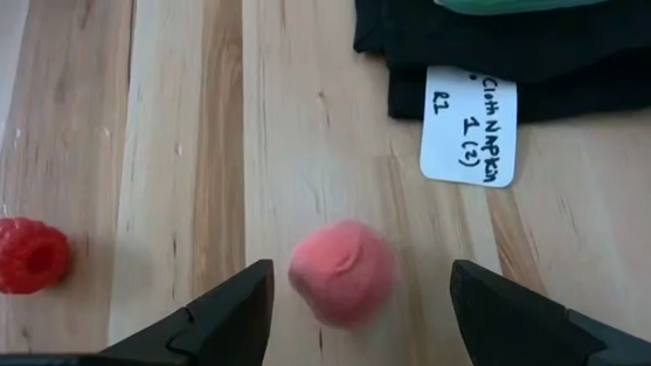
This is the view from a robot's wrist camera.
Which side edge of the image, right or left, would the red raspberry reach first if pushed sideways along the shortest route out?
left
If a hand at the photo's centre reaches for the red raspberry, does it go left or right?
left
